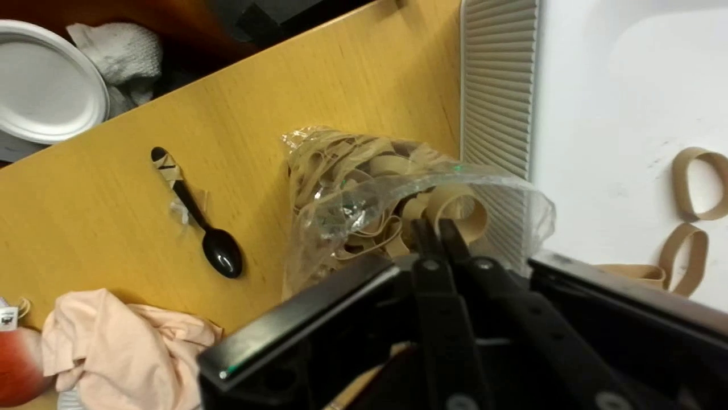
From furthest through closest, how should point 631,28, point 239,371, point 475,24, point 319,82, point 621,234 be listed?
point 319,82
point 475,24
point 621,234
point 631,28
point 239,371

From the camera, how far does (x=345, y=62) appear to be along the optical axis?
1.292 feet

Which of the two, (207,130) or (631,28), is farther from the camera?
(207,130)

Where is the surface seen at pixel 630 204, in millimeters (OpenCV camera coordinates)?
(179, 0, 278)

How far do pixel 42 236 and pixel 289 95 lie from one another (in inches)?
12.56

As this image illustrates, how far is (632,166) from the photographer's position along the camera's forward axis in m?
0.271

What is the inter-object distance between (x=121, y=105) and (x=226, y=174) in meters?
0.283

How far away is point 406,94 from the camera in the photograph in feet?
1.317

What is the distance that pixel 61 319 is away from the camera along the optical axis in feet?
1.434

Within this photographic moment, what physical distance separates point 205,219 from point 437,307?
0.391 metres

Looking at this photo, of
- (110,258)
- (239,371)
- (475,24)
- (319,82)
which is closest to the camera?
(239,371)

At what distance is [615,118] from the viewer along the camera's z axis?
0.262 m

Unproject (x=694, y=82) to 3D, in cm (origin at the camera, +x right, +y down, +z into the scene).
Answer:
(20.3, -7.5, 25.6)

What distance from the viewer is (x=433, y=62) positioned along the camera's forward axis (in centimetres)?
39.2

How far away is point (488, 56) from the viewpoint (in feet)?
1.089

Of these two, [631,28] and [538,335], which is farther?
[631,28]

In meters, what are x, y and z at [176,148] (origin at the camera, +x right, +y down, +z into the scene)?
(-0.190, -0.057, 0.425)

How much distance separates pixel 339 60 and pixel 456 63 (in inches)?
4.36

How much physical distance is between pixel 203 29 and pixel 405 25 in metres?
0.263

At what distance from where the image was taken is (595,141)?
0.266 metres

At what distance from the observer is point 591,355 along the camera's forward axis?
0.288 ft

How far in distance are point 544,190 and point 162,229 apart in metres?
0.382
